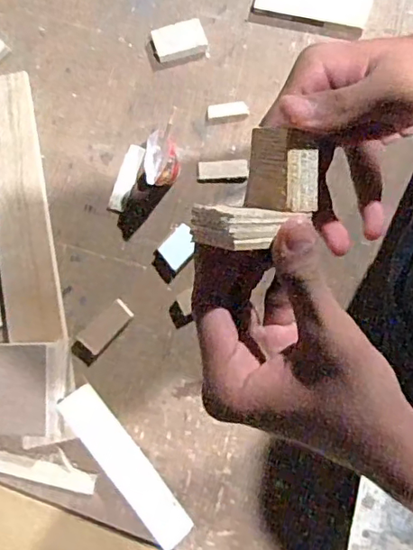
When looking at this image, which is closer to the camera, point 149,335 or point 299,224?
point 299,224

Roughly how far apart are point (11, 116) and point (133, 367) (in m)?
0.369

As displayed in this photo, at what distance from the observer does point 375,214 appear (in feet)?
0.952

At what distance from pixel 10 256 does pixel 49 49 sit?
294 mm

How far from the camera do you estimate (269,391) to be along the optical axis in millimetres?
263

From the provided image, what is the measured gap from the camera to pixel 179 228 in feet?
2.171

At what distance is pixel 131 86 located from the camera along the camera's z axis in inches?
26.80

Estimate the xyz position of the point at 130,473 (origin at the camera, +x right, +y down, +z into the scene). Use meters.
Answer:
(-0.090, 0.227, 0.651)

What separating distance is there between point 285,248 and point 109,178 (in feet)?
1.575

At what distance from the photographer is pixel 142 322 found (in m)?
0.673

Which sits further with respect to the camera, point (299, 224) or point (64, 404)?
point (64, 404)

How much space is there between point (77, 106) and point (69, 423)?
0.403m

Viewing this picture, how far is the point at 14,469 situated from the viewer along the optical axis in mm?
665

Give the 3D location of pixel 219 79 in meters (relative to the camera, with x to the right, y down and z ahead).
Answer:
(0.018, -0.262, 0.675)

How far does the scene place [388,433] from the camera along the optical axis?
25.6 centimetres

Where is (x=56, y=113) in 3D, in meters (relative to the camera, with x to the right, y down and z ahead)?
(-0.206, -0.222, 0.688)

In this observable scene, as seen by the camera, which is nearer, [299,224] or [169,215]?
[299,224]

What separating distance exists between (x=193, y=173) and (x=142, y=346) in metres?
0.228

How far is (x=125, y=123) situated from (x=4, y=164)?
0.560ft

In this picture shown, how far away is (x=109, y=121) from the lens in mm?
683

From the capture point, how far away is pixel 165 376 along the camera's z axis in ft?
2.211
